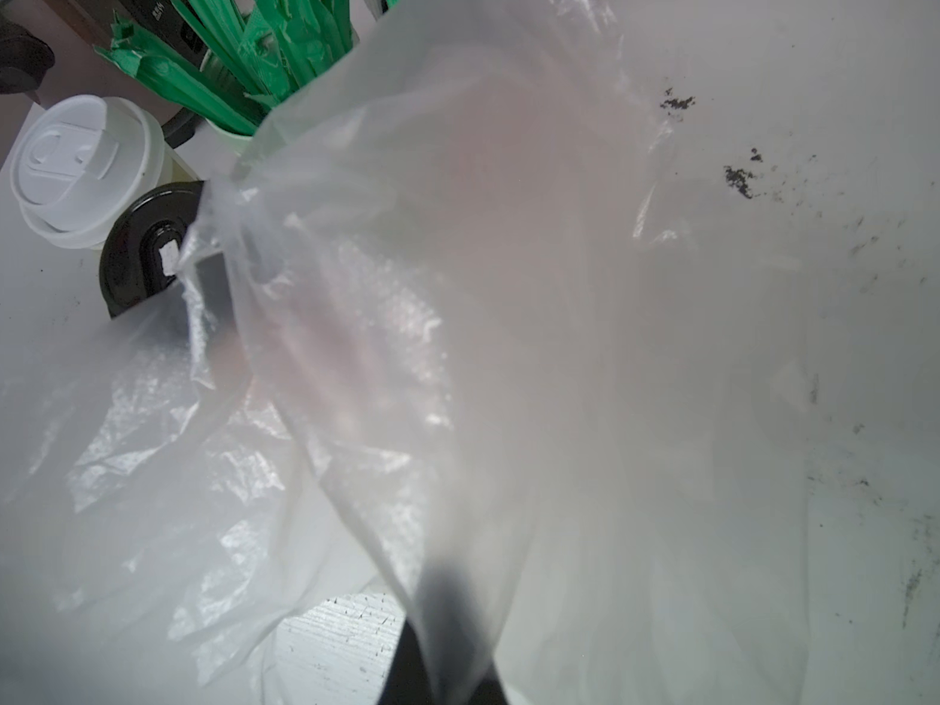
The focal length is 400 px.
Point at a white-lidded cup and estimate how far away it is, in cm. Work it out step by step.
Location: (95, 155)
Opposite edges: (22, 213), (156, 120)
Span in pixels = sqrt((156 - 22)^2 + (213 - 120)^2) = 163 px
Physical span: about 8.7 cm
Distance = focal length * physical span / span in pixels = 400 * 8.7 / 163 = 21.3 cm
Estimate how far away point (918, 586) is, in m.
0.255
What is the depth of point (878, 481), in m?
0.272
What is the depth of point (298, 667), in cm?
30.9
